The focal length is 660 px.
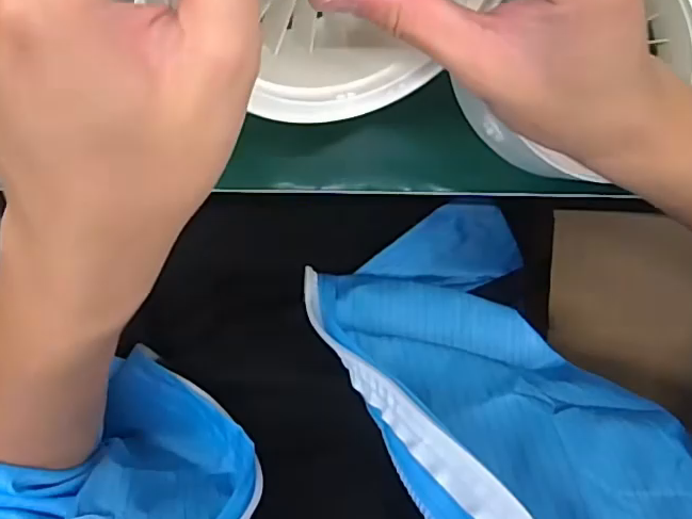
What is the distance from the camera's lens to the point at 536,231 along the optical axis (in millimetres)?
546

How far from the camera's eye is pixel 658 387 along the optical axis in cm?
41.2

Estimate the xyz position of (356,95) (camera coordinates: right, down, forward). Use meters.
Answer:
(0.005, -0.060, 0.238)

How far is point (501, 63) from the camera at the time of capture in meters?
0.20

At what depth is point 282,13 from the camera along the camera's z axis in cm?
23.4

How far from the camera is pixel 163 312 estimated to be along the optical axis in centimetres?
52.5

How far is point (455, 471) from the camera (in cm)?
23.4

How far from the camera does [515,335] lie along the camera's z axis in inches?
15.02

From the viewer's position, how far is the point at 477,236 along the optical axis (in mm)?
500

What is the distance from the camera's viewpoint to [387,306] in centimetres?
37.8
